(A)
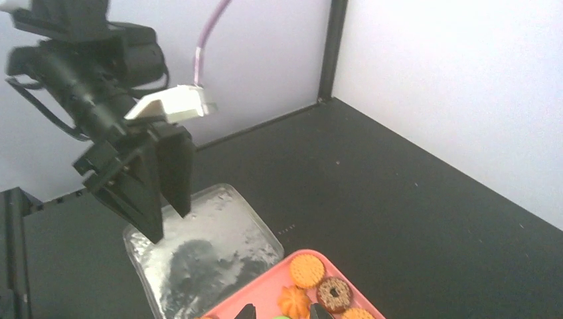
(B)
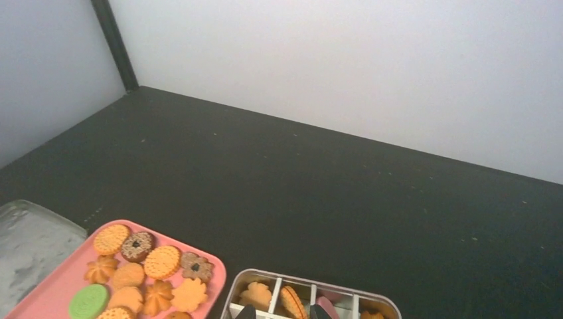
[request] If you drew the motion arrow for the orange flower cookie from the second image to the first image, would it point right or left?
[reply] right
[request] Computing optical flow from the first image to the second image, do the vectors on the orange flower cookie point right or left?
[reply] left
